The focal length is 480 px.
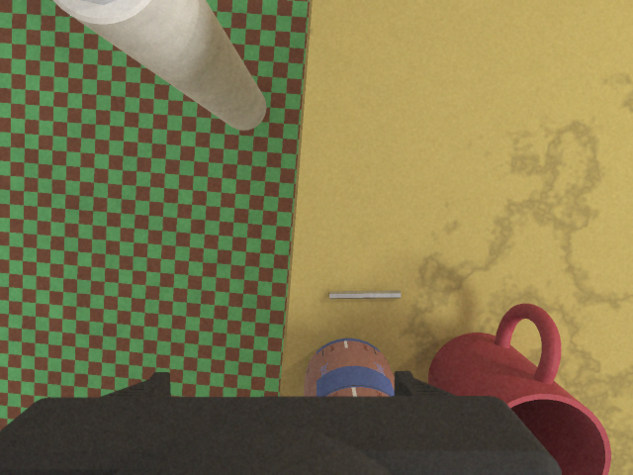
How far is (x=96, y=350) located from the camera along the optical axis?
992 millimetres

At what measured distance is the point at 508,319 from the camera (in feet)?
1.072

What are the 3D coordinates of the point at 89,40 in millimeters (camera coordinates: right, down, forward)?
(-447, -389, 925)

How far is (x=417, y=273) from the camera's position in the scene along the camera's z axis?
1.174 ft

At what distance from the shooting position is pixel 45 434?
0.295 feet

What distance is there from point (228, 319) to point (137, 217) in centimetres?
28.0

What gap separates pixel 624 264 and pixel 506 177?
10.8cm

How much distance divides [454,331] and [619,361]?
124mm

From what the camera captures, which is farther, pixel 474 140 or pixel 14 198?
pixel 14 198

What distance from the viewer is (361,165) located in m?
0.349

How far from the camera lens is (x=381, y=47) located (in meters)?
0.341

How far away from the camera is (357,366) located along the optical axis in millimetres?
302

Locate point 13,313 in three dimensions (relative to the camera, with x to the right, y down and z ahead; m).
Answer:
(-0.639, 0.160, 0.985)

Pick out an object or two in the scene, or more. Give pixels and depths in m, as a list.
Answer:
- mug (519,383): 0.271 m

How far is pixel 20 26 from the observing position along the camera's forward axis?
0.923m

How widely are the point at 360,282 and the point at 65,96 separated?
84.8cm

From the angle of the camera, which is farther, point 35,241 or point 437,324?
point 35,241
